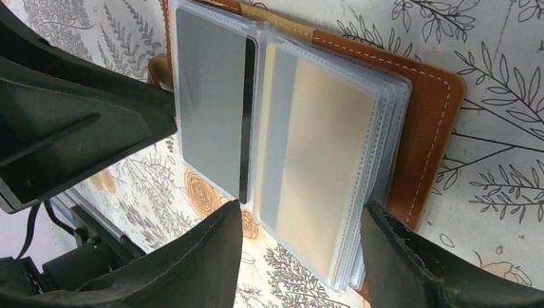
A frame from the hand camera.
Ranking point [154, 239] and point [214, 278] by distance from the camera, which comes out farther? Answer in JSON.
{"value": "point [154, 239]"}

Need depth of point [124, 274] from the camera. Use mm. Answer in JSON.
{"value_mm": 85}

Measure the straight-line distance from point [209, 94] to point [214, 278]. Use mm. Answer in JSON.
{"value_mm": 113}

Distance between point [61, 5] and point [227, 259] please
Use mm. Answer in JSON.
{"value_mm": 302}

Along the viewing direction, how far away is point [227, 259] (mm)? Answer in JSON.
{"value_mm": 120}

